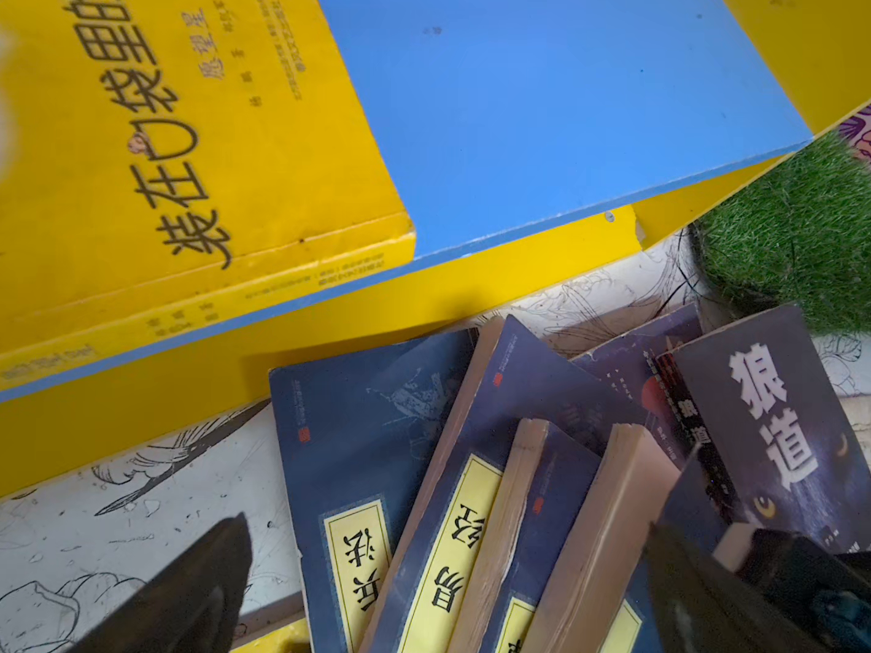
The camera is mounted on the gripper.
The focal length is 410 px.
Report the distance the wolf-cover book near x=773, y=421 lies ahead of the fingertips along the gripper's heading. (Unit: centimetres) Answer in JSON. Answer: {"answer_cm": 17.6}
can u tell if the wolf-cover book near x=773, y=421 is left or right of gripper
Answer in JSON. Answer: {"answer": "right"}
